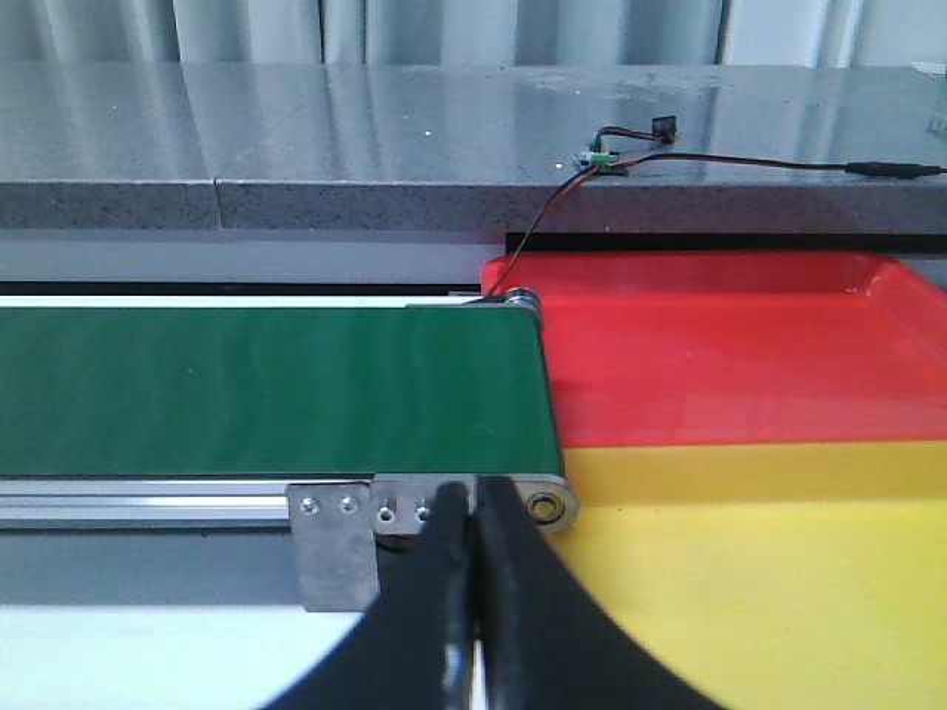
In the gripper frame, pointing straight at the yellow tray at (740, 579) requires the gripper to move down.
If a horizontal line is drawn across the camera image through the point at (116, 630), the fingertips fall above it.
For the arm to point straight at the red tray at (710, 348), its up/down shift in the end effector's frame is 4.5 in down.
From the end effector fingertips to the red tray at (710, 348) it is 16.8 in.
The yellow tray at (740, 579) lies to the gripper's right.
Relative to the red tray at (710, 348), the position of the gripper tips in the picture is lower.
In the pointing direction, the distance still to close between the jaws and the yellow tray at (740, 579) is 6.8 in.
